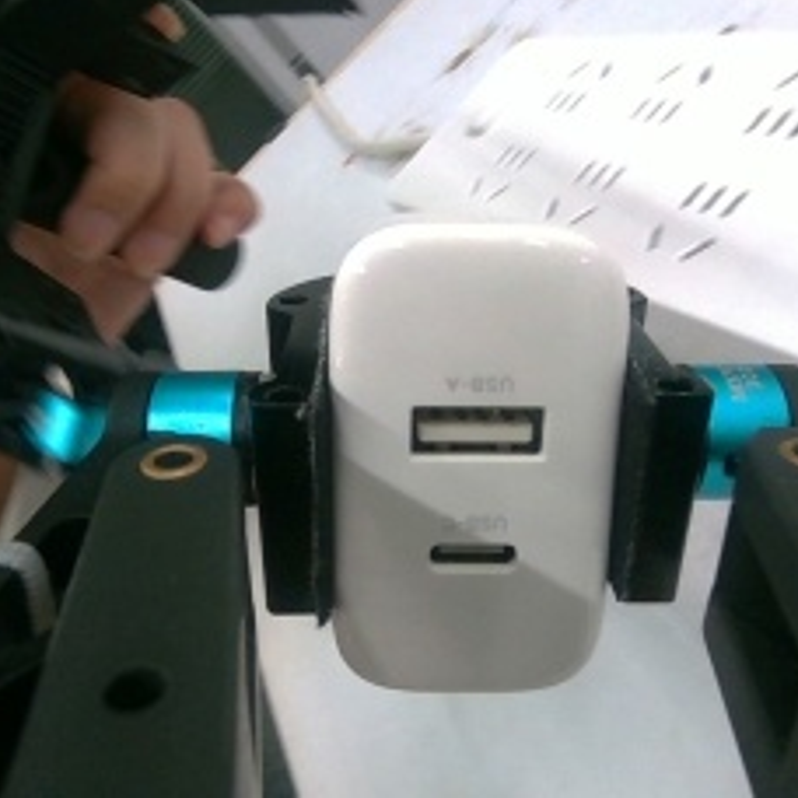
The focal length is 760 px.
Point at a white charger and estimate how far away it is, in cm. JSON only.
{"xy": [477, 334], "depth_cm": 8.7}
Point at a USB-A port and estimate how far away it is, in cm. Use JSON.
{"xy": [446, 428], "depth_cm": 9.0}
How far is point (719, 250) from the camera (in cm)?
17.2
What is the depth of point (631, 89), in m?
0.232
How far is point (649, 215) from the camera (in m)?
0.194
